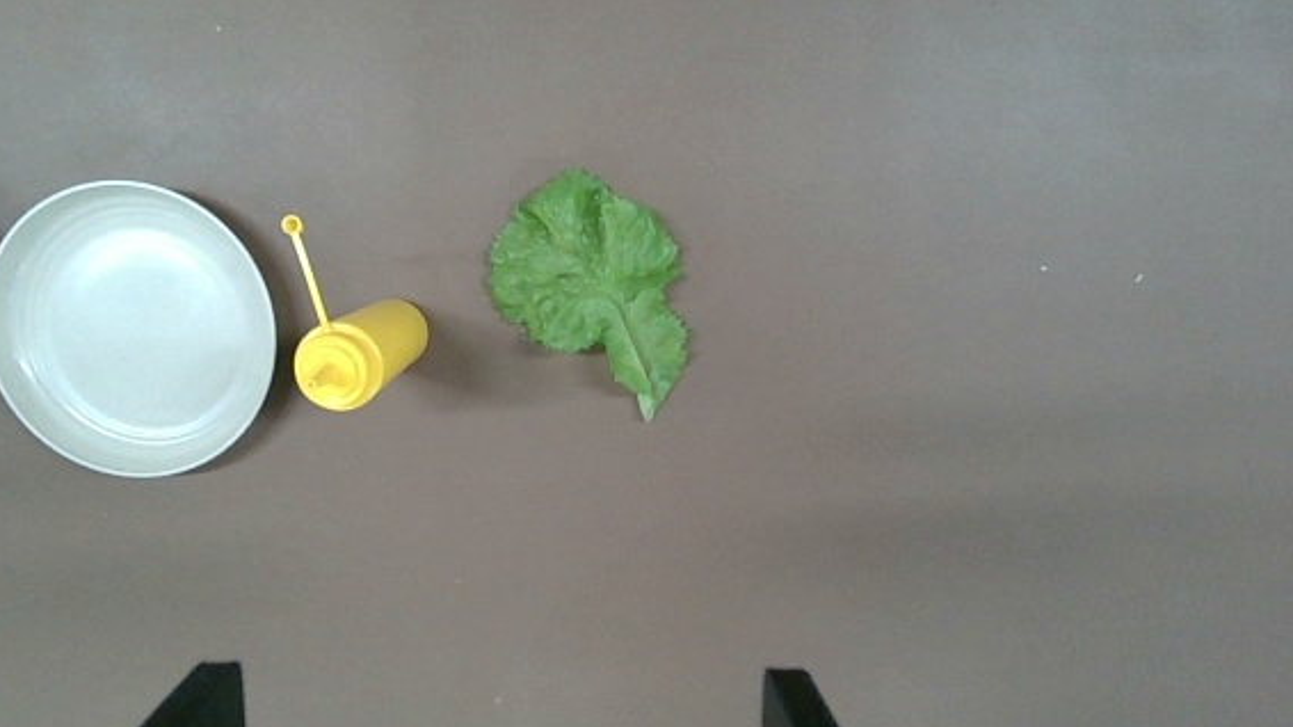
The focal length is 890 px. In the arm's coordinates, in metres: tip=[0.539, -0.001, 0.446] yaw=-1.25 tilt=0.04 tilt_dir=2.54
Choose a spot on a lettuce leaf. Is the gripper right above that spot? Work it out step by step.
Lettuce leaf: at (581, 261)
Going straight down, the gripper lands at: (566, 365)
Error right in the image ≈ 0.012 m
Error up in the image ≈ 0.070 m
Image right, in the arm's axes = (cos(yaw), sin(yaw)) = (cos(-1.25), sin(-1.25)) = (0.315, -0.949)
Image up, in the arm's axes = (-sin(yaw), cos(yaw)) = (0.949, 0.315)
Move = error right × image right + error up × image up = 0.012 × (0.315, -0.949) + 0.070 × (0.949, 0.315) = (0.070, 0.011) m
Target = tip + move = (0.539, -0.001) + (0.070, 0.011) = (0.609, 0.010) m
Length of the move = √(0.070² + 0.011²) = 0.071 m
Lined up (within 0.02 m)? 0.071 ≥ 0.02, so no
